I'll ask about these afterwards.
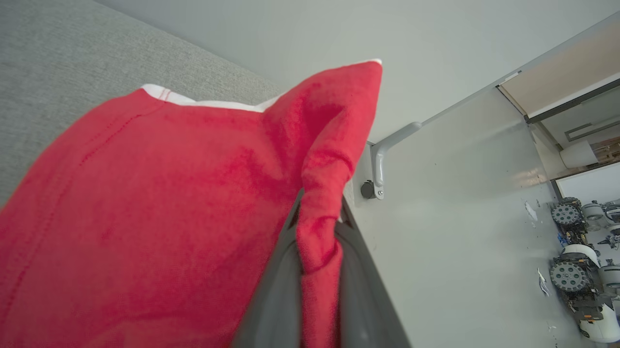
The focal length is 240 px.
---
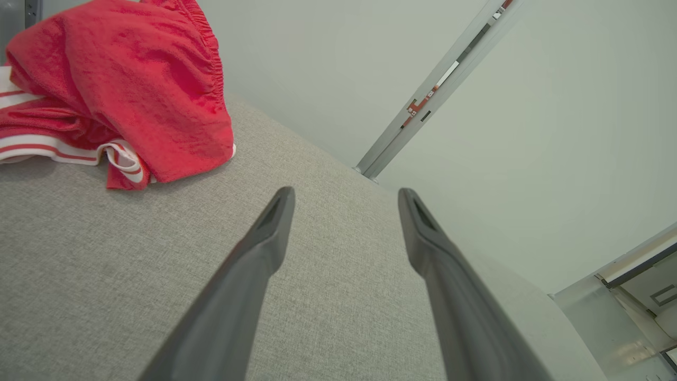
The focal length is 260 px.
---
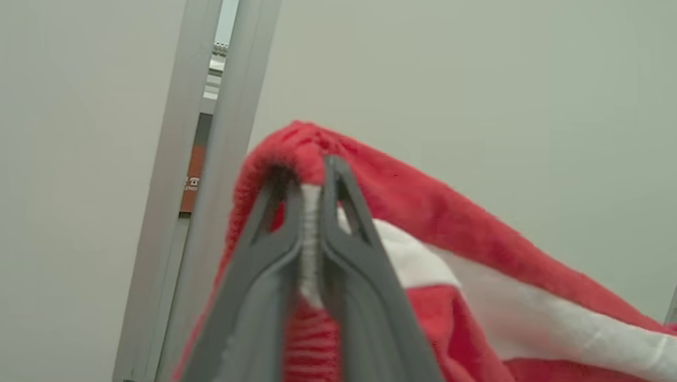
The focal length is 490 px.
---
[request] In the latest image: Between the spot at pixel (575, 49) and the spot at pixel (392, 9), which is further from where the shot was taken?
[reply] spot at pixel (575, 49)
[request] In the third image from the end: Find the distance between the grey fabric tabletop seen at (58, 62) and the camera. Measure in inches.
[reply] 5.7
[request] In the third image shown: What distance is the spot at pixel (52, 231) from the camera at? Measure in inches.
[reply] 15.3
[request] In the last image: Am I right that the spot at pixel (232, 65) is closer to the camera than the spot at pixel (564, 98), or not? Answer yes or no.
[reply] yes
